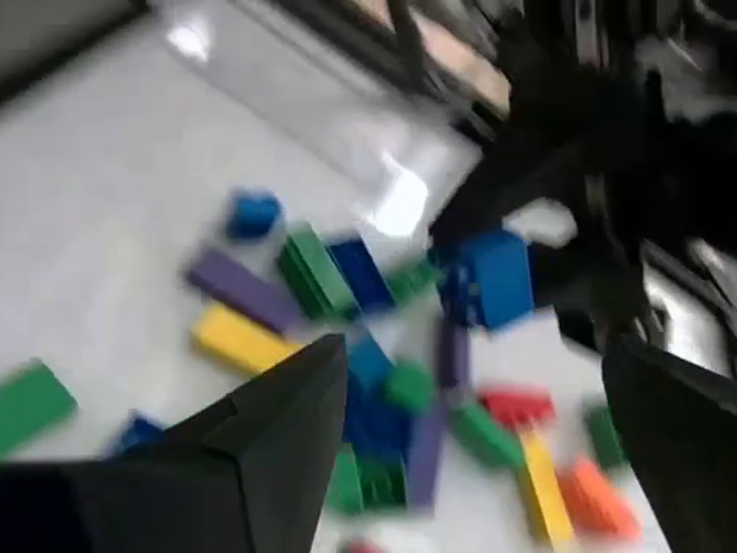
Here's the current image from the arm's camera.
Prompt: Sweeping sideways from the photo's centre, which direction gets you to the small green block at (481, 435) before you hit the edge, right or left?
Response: right

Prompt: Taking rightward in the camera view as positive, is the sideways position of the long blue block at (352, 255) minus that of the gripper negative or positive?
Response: negative

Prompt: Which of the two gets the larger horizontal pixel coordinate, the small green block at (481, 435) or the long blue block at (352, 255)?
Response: the small green block

